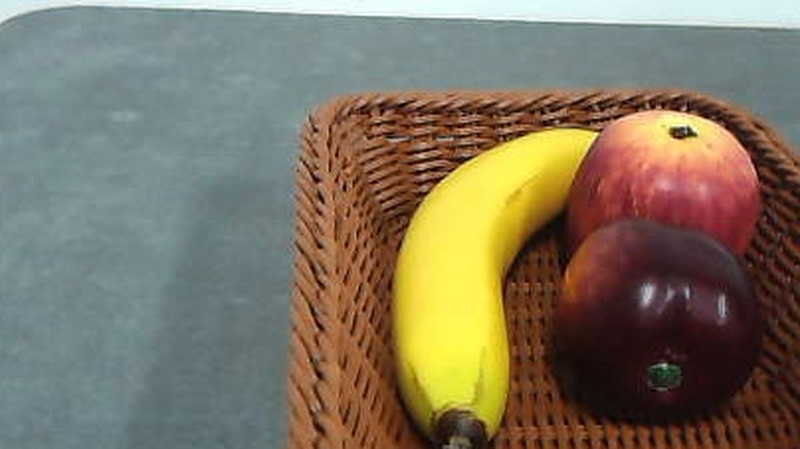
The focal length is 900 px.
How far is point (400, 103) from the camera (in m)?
0.389
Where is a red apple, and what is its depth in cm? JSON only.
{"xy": [666, 171], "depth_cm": 32.0}
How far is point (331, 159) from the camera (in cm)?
34.4
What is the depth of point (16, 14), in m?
0.695
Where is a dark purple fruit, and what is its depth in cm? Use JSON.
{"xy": [656, 313], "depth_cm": 27.3}
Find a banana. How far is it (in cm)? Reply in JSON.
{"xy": [456, 285], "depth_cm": 29.0}
